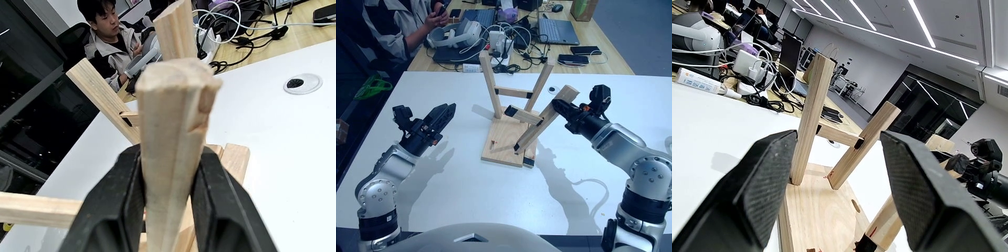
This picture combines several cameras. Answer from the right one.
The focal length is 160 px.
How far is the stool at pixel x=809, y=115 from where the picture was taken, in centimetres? ~22.5 centimetres
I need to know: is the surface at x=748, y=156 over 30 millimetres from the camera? Yes
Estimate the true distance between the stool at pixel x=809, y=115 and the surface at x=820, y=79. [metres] ~0.051 metres
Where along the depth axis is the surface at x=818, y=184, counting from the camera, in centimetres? ~31.5 centimetres
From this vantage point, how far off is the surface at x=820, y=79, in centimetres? ~20.6 centimetres
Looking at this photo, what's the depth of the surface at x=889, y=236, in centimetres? ~22.3 centimetres
